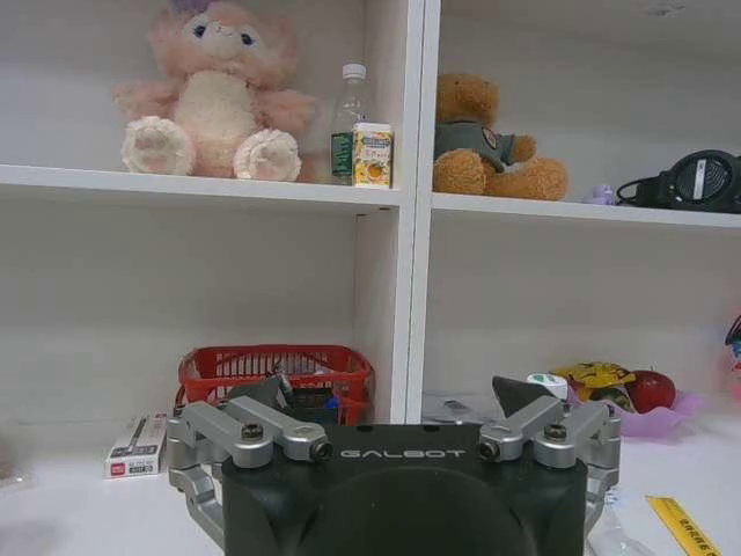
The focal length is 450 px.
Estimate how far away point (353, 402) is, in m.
0.582
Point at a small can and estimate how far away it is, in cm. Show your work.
Pixel: (374, 138)
Edges: (353, 155), (391, 155)
Size in pixels = 391 - 353 = 38 px
Actual size ≈ 4.5 cm
Distance = focal length × actual size / size in pixels = 450 × 4.5 / 38 = 53.3 cm
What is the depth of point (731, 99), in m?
0.891
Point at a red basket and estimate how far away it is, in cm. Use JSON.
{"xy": [227, 364], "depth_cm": 70.4}
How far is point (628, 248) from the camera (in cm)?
86.2
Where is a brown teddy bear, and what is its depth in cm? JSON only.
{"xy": [471, 155], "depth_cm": 54.9}
